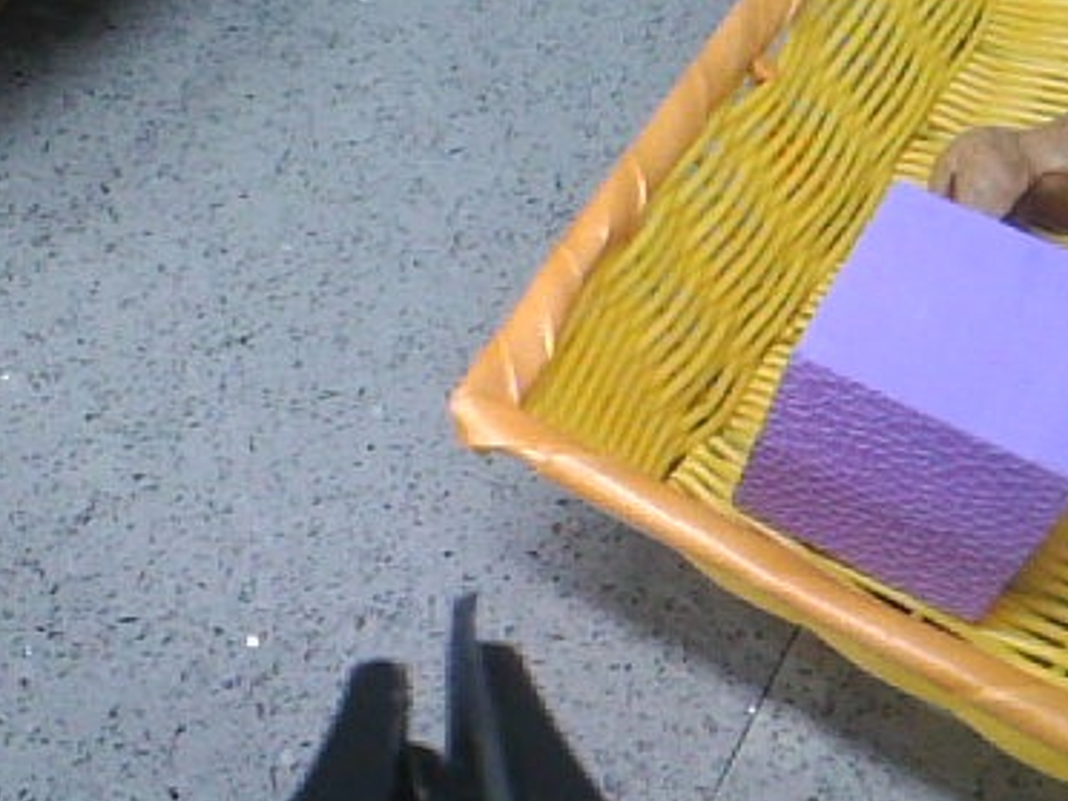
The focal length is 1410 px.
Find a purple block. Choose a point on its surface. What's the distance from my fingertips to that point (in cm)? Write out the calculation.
Where the fingertips would meet: at (449, 765), depth ~ 11.7 cm
Purple block: at (943, 411), depth ~ 28.1 cm
Forward = object depth - fingertip depth = 28.1 - 11.7 = 16.4 cm
Right of the fingertips ~ 10.2 cm
Down from the fingertips ~ -2.5 cm
Distance = sqrt(forward**2 + right**2 + down**2) = sqrt(16.4**2 + 10.2**2 + (-2.5)**2) = 19.5 cm
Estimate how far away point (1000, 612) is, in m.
0.322
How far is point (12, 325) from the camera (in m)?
0.397
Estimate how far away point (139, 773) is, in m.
0.318
